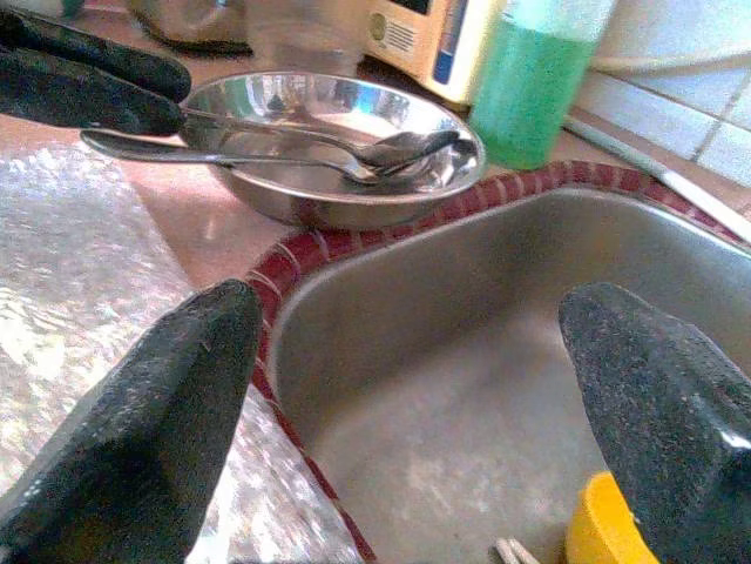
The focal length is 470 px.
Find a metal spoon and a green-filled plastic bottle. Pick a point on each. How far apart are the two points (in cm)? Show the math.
Metal spoon: pixel (403, 147), depth ~ 26.4 cm
Green-filled plastic bottle: pixel (546, 38), depth ~ 26.7 cm
Difference across the image ~ 10.6 cm
Depth difference = 26.7 - 26.4 = 0.3 cm
Total distance = sqrt(difference across the image**2 + depth difference**2) = sqrt(10.6**2 + 0.3**2) = 10.6 cm
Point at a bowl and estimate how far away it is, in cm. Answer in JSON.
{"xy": [350, 108], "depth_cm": 30.1}
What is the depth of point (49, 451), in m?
0.055
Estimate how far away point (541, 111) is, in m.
0.293
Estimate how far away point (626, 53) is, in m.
0.401
